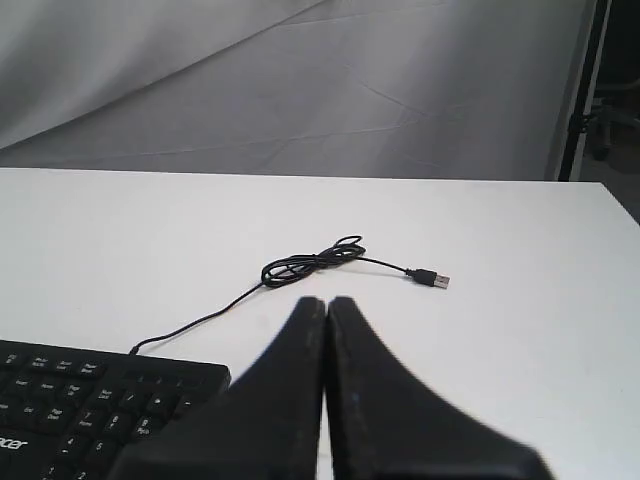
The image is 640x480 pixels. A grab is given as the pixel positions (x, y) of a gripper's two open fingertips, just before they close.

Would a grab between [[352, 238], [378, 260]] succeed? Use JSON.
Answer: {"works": false, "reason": "off_balance"}

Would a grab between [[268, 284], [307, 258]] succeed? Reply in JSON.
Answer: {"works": false, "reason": "slips"}

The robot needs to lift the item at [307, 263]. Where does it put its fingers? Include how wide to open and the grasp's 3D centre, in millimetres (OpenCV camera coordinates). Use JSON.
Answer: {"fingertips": [[285, 254], [321, 280]], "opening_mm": 61, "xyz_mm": [-17, 48, 501]}

